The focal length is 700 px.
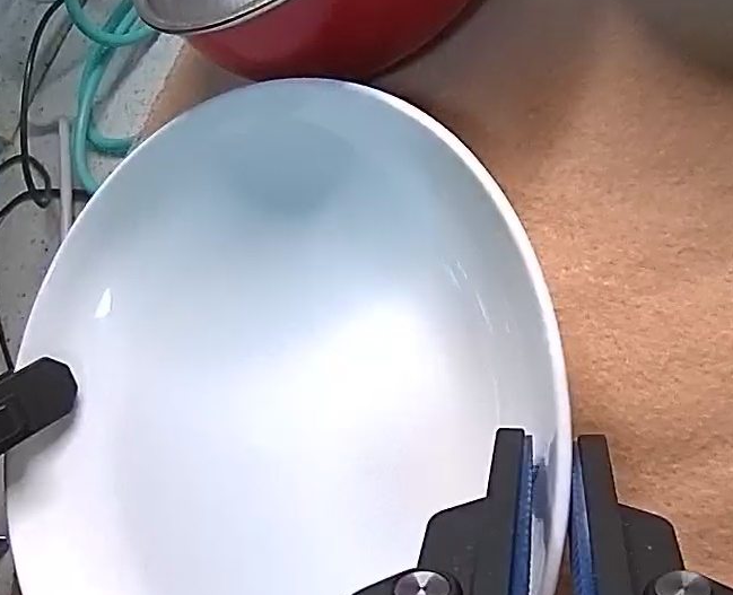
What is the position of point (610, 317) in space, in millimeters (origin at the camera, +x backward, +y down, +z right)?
(-141, 5, 52)

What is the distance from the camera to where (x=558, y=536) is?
103mm

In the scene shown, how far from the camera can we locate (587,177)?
153mm

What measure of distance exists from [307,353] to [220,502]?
0.050 meters

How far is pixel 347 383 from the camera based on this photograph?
17.0cm

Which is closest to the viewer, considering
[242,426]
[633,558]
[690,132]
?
[633,558]

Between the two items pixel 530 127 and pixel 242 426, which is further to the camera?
pixel 242 426

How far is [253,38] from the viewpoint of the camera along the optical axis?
0.158m

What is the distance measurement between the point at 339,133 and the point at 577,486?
0.101 meters

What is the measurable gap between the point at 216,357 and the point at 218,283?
0.021 m

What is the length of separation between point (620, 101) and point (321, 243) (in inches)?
3.28

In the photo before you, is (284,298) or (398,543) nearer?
(398,543)

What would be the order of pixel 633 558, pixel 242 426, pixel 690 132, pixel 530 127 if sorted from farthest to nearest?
pixel 242 426, pixel 530 127, pixel 690 132, pixel 633 558

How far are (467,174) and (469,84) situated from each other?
0.184 feet

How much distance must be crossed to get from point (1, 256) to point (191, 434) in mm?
245

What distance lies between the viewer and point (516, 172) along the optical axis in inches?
6.43

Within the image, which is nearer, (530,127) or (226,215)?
(530,127)

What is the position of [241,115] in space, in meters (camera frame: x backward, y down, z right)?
(-0.181, -0.048, -0.035)

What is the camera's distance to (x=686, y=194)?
0.139 meters

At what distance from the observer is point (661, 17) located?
0.503ft

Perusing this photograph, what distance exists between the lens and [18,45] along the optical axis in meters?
0.392

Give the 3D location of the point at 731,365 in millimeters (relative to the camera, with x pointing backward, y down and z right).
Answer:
(-124, 14, 72)

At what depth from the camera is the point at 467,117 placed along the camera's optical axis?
0.175 meters
